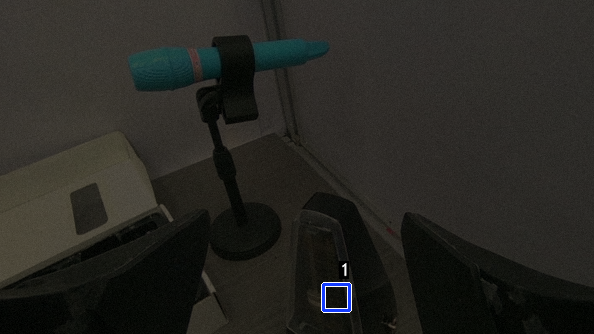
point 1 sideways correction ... right by 3 cm
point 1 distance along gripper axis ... 3 cm
